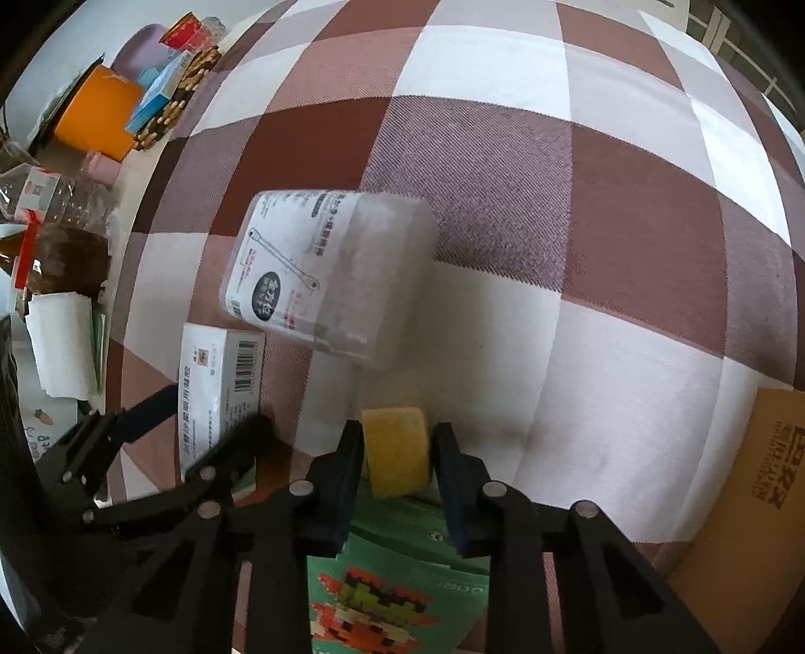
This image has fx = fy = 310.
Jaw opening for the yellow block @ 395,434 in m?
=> 0.023 m
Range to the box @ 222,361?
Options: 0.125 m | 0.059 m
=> 0.125 m
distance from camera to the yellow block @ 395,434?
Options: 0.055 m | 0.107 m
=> 0.107 m
